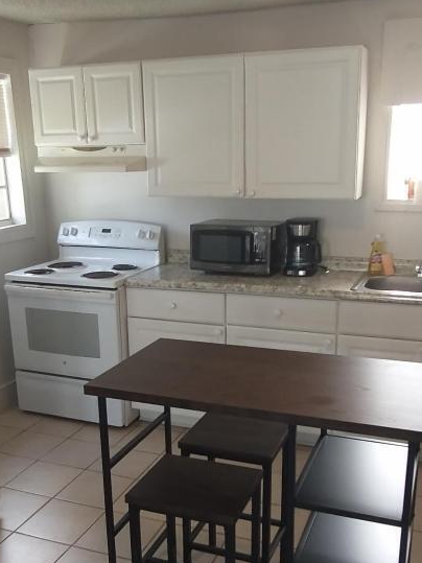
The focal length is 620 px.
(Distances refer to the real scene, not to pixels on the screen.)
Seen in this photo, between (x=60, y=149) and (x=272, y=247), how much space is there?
1.42 metres

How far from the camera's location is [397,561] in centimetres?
187

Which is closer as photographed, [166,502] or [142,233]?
[166,502]

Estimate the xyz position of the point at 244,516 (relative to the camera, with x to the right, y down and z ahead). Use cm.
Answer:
(11, 75, 192)

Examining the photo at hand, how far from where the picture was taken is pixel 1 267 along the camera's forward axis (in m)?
3.84

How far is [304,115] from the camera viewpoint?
3221 mm

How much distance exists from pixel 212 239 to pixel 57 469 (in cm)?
148

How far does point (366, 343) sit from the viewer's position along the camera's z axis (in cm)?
307

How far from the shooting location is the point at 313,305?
315 cm

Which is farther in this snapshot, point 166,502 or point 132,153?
point 132,153

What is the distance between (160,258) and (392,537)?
7.63 feet

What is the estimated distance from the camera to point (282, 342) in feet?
10.7

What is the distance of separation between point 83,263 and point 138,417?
106cm

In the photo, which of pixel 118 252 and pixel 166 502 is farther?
pixel 118 252

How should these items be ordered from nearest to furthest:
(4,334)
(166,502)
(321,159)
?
(166,502) < (321,159) < (4,334)

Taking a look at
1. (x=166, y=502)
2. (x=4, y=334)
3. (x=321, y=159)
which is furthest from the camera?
(x=4, y=334)

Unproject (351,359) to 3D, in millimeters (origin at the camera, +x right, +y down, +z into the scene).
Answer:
(483, 270, 2128)

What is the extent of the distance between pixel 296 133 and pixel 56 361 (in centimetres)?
186

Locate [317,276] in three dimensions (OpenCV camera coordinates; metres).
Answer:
(0.59, -0.03, 3.46)

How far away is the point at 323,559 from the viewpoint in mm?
1853

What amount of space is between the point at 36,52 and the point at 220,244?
1769mm

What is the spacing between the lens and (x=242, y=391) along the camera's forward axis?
6.06ft

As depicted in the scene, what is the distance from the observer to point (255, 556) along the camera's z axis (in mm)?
2053
